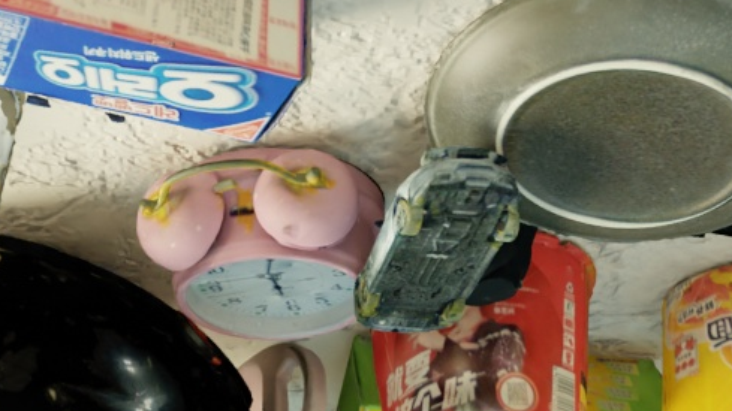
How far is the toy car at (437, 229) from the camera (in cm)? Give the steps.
Endpoints: (497, 154), (374, 330)
Physical size ~ 10.1 cm
Apparent size = sqrt((497 - 374)**2 + (330 - 154)**2) = 215 px
Focal length ~ 1370 px
Distance = focal length * physical size / apparent size = 1370 * 10.1 / 215 = 64.4 cm
